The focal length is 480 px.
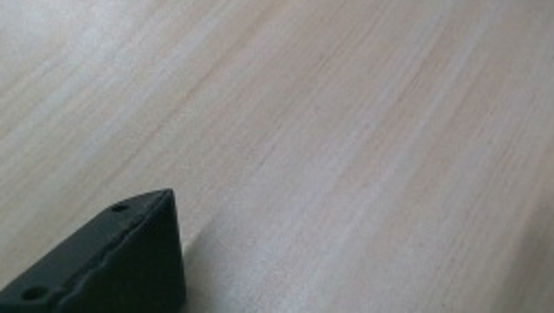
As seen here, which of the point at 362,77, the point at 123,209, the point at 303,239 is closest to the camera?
the point at 123,209

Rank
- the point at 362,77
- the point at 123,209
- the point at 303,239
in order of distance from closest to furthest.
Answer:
1. the point at 123,209
2. the point at 303,239
3. the point at 362,77

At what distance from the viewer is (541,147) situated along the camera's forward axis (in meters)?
0.114

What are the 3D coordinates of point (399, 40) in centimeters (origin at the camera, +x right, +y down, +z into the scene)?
(3.6, -3.4, 13.7)

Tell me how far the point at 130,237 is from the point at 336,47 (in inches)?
3.38

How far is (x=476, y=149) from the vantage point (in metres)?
0.116

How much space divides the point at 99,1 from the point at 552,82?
13.6 centimetres

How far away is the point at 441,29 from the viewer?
137 mm

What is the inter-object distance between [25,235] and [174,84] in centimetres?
5.2

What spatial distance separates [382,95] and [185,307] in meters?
0.073

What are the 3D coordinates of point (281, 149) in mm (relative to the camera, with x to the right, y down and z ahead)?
(2, -2, 122)

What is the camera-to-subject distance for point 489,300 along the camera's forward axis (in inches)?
3.82

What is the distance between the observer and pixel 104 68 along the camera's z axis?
0.465 ft

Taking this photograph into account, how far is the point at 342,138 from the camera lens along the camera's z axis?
0.400 ft

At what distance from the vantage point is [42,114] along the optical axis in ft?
0.444

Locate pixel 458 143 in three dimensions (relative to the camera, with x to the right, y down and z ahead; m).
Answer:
(0.047, -0.003, 0.118)

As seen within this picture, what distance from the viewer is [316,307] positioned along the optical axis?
0.101m

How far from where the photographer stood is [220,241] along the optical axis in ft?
0.366

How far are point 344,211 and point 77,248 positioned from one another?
60 millimetres

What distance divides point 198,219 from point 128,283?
0.042 metres

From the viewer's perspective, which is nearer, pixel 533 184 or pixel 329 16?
pixel 533 184

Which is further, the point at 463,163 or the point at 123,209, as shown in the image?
the point at 463,163
